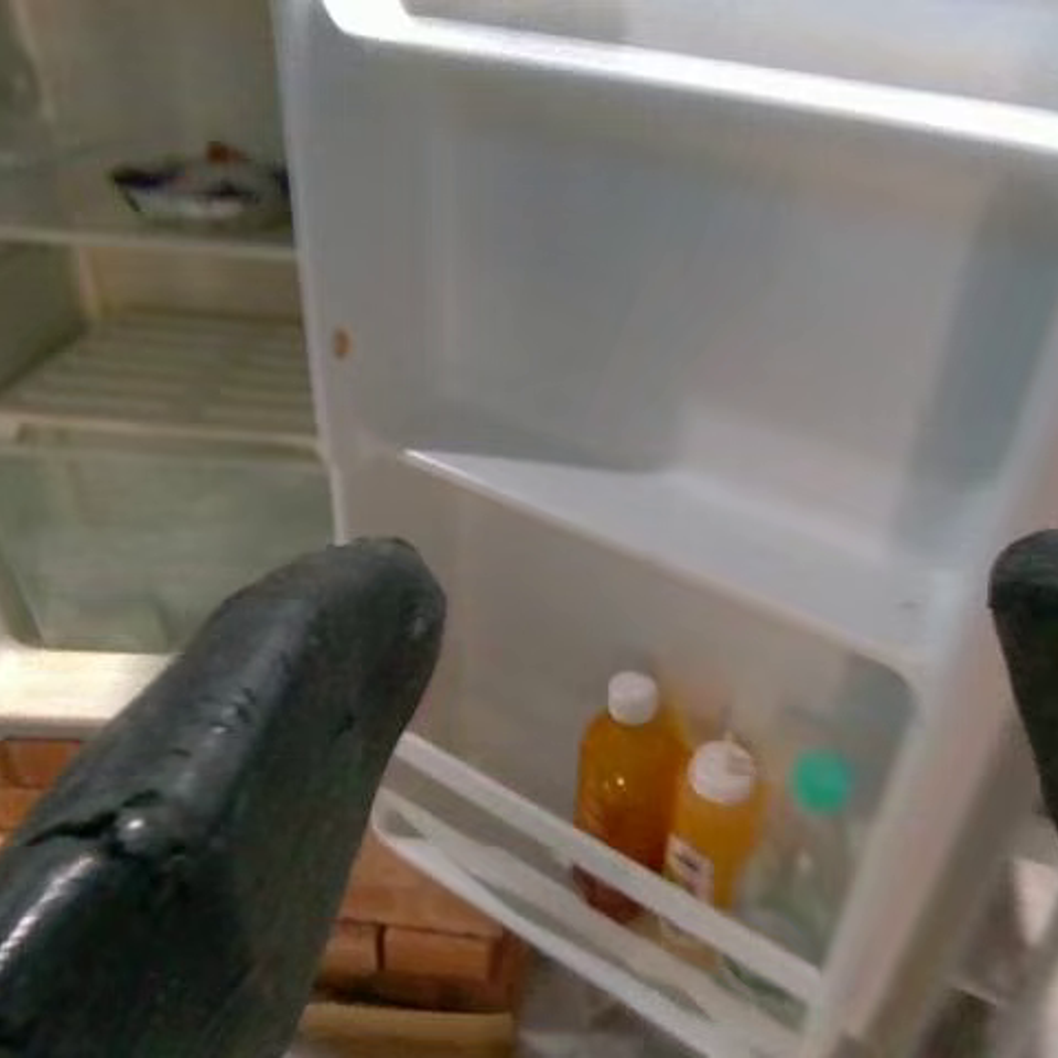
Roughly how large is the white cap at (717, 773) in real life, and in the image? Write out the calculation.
Physical span: about 3.9 cm
Edge pixels: (688, 773), (754, 773)
Span in pixels = 754 - 688 = 66 px
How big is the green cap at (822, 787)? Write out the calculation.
Physical span: about 3.5 cm
Edge pixels: (822, 752), (822, 814)
Span in pixels = 814 - 752 = 62 px
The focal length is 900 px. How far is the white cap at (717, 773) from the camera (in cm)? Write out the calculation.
Distance = focal length * physical span / span in pixels = 900 * 3.9 / 66 = 53.2 cm
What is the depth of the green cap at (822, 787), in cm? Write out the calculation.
Distance = focal length * physical span / span in pixels = 900 * 3.5 / 62 = 50.8 cm
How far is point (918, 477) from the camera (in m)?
0.37
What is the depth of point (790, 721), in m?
0.48
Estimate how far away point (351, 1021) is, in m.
0.81
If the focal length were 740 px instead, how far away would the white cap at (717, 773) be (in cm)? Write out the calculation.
Distance = focal length * physical span / span in pixels = 740 * 3.9 / 66 = 43.7 cm
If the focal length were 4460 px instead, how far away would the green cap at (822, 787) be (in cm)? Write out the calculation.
Distance = focal length * physical span / span in pixels = 4460 * 3.5 / 62 = 251.8 cm
